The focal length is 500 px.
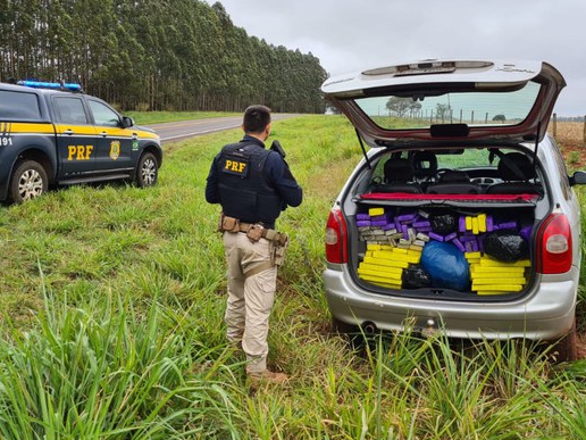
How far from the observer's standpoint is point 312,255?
4876 mm

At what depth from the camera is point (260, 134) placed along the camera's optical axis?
290 centimetres

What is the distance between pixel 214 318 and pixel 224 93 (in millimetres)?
59706

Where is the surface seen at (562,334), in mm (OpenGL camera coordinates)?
(1437, -612, -2729)

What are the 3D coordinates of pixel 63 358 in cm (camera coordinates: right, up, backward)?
(-96, -58, -208)

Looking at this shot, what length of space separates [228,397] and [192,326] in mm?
849

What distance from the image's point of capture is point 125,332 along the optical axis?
235cm

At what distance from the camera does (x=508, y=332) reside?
2702mm

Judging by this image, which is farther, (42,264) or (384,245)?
(42,264)

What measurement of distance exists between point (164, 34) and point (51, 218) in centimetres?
4065

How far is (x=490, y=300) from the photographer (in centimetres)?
277

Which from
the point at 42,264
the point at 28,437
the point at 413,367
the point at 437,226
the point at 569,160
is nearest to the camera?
the point at 28,437

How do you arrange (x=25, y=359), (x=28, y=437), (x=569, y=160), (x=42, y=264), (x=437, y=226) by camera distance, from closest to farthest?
(x=28, y=437) → (x=25, y=359) → (x=437, y=226) → (x=42, y=264) → (x=569, y=160)

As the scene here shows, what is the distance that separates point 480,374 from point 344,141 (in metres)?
13.8

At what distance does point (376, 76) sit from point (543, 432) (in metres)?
2.02

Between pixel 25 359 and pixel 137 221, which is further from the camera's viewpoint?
pixel 137 221

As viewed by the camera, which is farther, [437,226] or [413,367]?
[437,226]

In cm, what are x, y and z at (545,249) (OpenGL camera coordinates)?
(132, -16, -268)

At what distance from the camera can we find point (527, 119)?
3.39 m

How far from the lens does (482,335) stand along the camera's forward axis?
2724 mm

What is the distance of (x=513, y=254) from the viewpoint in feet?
9.68

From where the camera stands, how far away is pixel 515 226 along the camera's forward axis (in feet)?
10.4

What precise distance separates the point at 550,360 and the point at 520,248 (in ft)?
2.24
